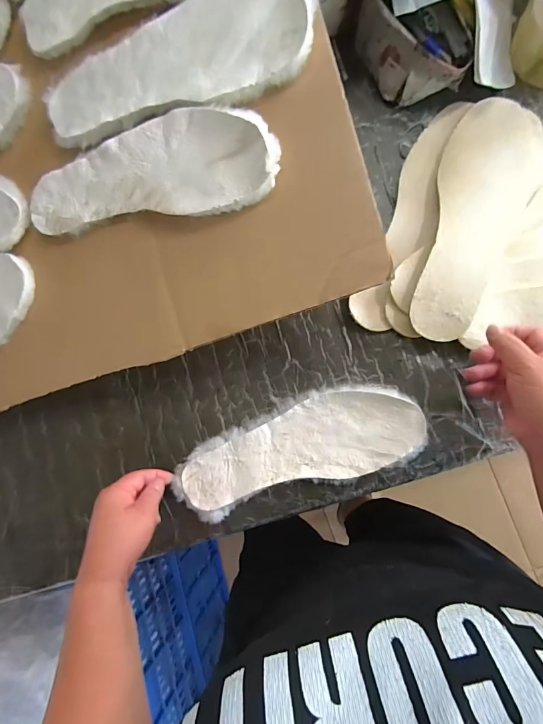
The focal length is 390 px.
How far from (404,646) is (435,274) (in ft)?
1.112

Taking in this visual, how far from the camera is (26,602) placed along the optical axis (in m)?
0.712

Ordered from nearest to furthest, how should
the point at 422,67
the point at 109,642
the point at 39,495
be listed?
the point at 109,642 → the point at 422,67 → the point at 39,495

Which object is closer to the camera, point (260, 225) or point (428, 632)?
point (428, 632)

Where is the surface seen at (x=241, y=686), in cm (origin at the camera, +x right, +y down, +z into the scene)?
(-1.7, 18.8, 22.4)

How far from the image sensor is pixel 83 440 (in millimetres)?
517

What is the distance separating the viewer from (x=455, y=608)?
0.748 ft

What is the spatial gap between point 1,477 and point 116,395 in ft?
0.663

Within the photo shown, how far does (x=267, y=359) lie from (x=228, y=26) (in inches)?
12.87

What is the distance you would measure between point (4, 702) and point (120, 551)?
1.484ft

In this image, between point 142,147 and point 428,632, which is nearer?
point 428,632

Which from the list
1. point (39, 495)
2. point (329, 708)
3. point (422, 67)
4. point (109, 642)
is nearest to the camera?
point (329, 708)

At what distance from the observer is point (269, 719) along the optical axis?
203 mm

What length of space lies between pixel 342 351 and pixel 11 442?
1.507ft

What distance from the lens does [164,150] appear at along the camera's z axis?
38.2 centimetres

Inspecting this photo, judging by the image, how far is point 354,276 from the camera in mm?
350

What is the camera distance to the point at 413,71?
17.15 inches

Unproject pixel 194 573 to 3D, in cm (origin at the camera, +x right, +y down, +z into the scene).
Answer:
(-21.6, 58.9, 108.1)

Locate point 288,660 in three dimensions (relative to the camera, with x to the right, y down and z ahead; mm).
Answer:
(10, 176, 228)

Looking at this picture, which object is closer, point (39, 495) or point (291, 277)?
point (291, 277)

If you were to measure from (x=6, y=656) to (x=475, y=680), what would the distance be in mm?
749

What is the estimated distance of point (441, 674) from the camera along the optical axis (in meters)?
0.198

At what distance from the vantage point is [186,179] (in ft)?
1.227
